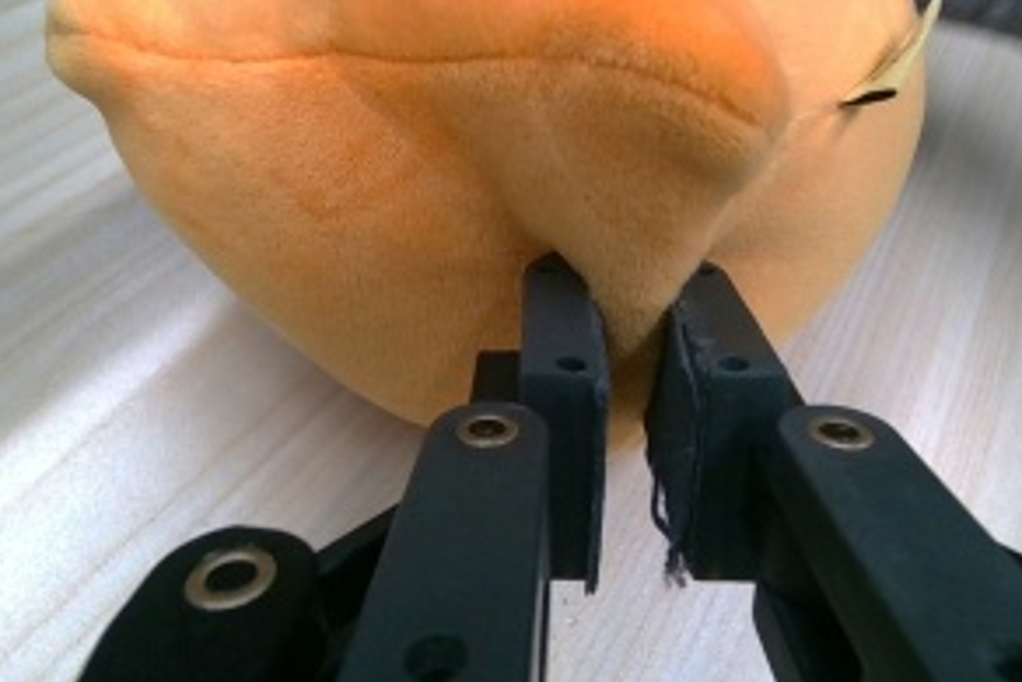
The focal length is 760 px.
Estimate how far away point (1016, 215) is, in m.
0.253
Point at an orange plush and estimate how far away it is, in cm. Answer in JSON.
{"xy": [477, 61], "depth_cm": 9.0}
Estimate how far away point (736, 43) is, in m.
0.081
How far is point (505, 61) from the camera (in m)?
0.088
